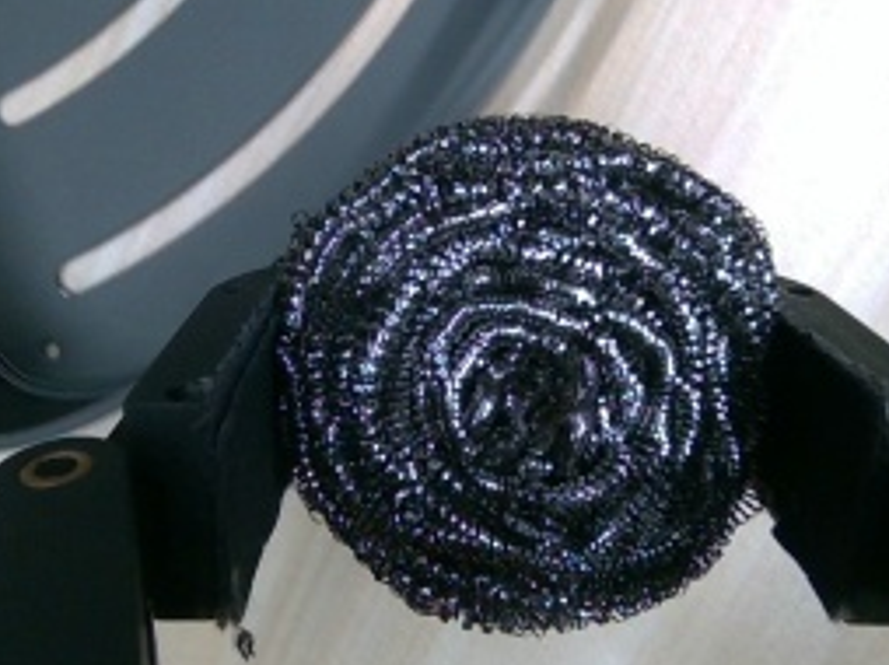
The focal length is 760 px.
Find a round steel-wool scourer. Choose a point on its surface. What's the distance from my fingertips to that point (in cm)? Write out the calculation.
Where the fingertips would meet: at (506, 323), depth ≈ 11.4 cm
Round steel-wool scourer: at (530, 292), depth ≈ 7.8 cm
Ahead = object depth - fingertip depth = 7.8 - 11.4 = -3.6 cm
Right of the fingertips ≈ 0.0 cm
Down from the fingertips ≈ -0.6 cm
Distance = sqrt(ahead^2 + right^2 + down^2) = sqrt((-3.6)^2 + 0.0^2 + (-0.6)^2) = 3.6 cm
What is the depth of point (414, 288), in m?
0.079
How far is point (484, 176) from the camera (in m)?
0.080
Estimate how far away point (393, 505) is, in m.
0.079
